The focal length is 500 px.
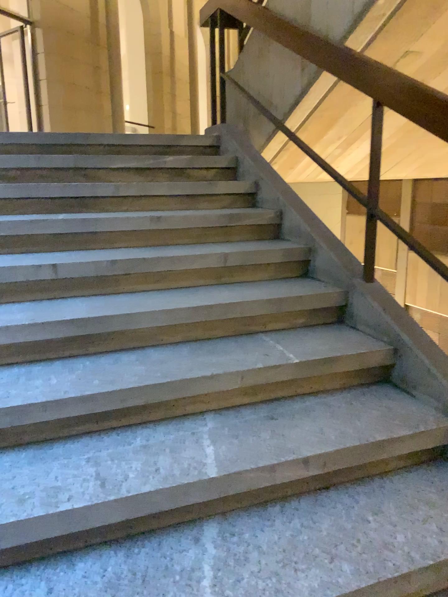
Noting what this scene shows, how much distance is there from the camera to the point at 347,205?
2.33 meters

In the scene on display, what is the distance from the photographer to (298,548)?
4.11 feet

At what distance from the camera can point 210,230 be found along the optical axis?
2555 mm

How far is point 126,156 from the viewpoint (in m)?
2.97

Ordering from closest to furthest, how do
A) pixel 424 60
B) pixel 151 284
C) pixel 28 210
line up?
pixel 151 284 < pixel 28 210 < pixel 424 60

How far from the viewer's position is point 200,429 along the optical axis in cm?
157

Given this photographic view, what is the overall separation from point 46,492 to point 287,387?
846 mm

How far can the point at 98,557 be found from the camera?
1238 mm

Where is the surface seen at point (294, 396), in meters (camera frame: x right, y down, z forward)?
(0.25, 0.37, 1.77)

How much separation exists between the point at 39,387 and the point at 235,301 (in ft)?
2.66

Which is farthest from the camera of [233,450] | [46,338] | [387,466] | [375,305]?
[375,305]

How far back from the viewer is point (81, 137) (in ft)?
9.72

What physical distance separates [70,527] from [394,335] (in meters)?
1.29

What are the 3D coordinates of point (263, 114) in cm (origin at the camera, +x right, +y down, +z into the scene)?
(24, -103, 287)

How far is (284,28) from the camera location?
2.45 metres

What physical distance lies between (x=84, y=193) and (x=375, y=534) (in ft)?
6.89

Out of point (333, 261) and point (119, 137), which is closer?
point (333, 261)

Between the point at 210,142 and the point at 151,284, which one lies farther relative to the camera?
the point at 210,142

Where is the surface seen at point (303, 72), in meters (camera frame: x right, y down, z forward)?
(0.44, -1.19, 2.69)

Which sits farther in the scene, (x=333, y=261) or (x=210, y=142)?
(x=210, y=142)

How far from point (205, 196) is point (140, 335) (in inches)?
49.1

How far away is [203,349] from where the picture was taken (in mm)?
1848

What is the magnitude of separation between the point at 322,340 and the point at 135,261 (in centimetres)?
86
